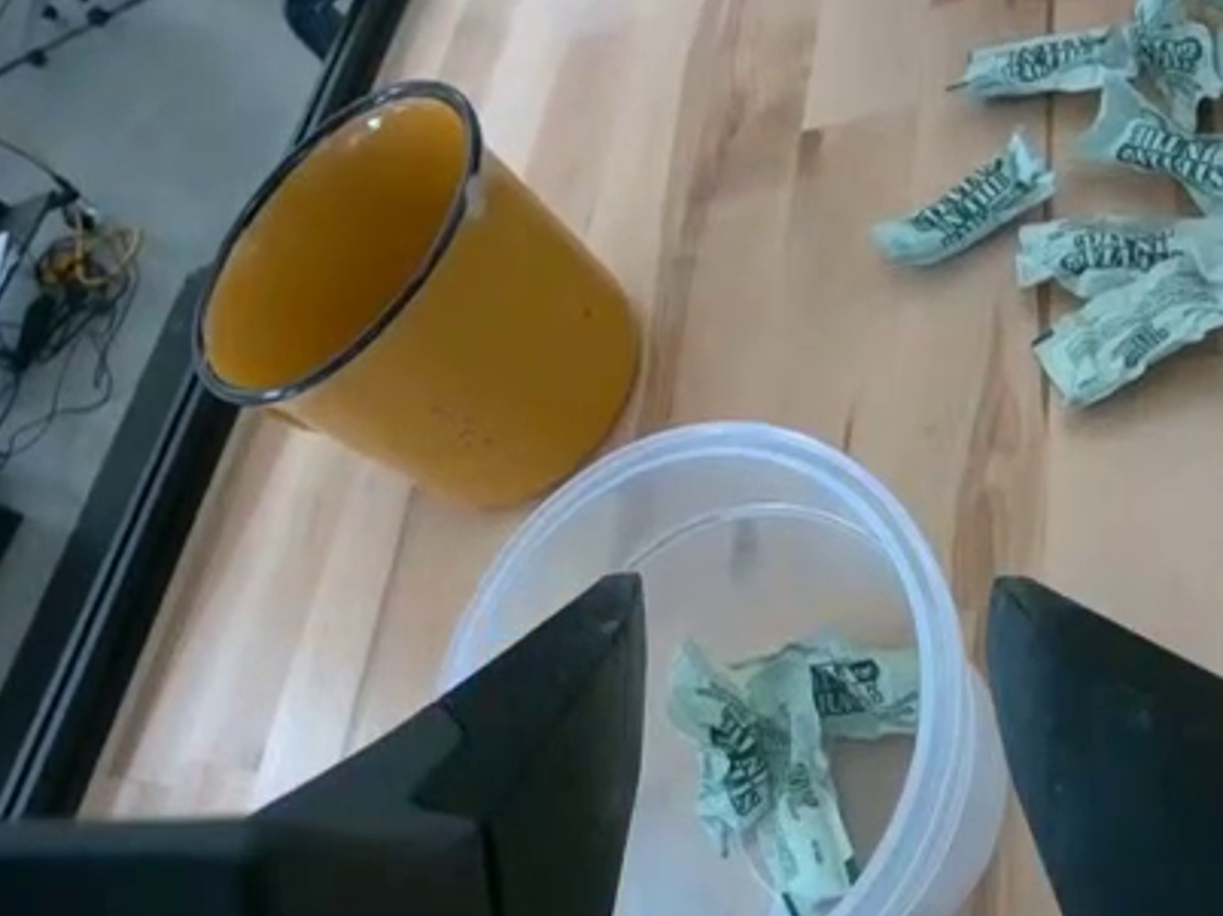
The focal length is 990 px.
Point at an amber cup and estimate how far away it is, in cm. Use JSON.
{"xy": [421, 321], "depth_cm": 25.7}
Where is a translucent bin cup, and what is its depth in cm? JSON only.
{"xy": [743, 497], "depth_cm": 19.9}
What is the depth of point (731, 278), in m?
0.332
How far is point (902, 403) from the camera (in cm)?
27.7
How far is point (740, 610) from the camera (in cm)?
26.5
